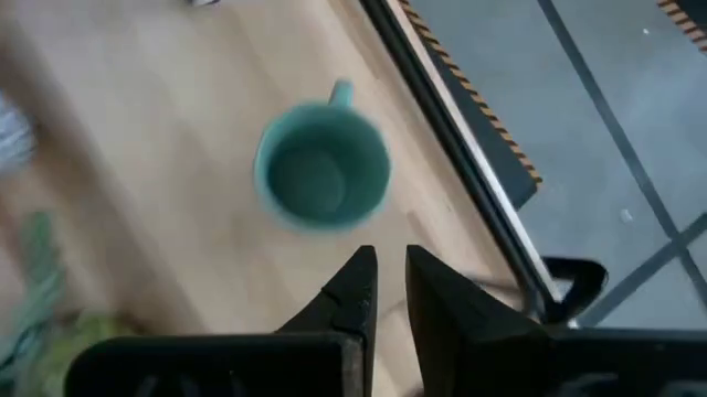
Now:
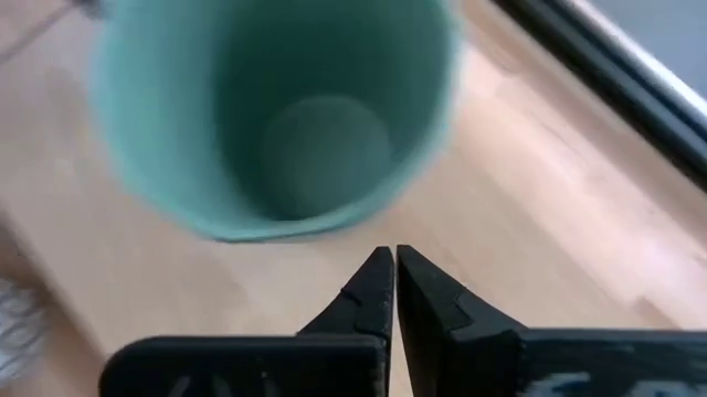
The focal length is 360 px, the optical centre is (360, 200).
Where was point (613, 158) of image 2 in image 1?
[418, 138]
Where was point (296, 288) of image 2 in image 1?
[233, 151]
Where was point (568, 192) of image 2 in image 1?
[391, 149]
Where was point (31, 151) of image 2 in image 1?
[70, 25]
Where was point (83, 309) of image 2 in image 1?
[94, 131]
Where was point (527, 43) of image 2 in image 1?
[391, 64]
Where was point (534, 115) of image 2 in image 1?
[384, 104]
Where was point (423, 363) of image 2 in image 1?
on the gripper
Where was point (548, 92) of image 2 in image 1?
[395, 94]
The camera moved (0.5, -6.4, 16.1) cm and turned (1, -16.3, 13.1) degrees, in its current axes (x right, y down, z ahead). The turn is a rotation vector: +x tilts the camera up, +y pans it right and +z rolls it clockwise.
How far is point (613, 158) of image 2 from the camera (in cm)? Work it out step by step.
In image 1: (418, 138)
Lens distortion: small
With the camera's turn undone = (418, 138) rotated by (-1, 16.3, -13.1) degrees = (513, 115)
Disparity in x = 513 - 613 = -100 px
Pixels from centre = 513 - 360 = 153 px
Depth = (focal length * move right - pixels from centre * move ahead) / disparity = (360 * 0.5 - 153 * 16.1) / (-100) = (180 - 2463.3) / (-100) = -2283.3 / (-100) = 22.8 cm
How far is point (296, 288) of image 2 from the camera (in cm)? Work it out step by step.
In image 1: (233, 151)
Lens distortion: small
With the camera's turn undone = (233, 151) rotated by (-1, 16.3, -13.1) degrees = (333, 177)
Disparity in y = 177 - 288 = -111 px
Pixels from centre = 177 - 200 = -23 px
Depth = (focal length * move down - pixels from centre * move ahead) / disparity = (360 * (-6.4) - (-23) * 16.1) / (-111) = (-2304 - (-370.3)) / (-111) = -1933.7 / (-111) = 17.4 cm
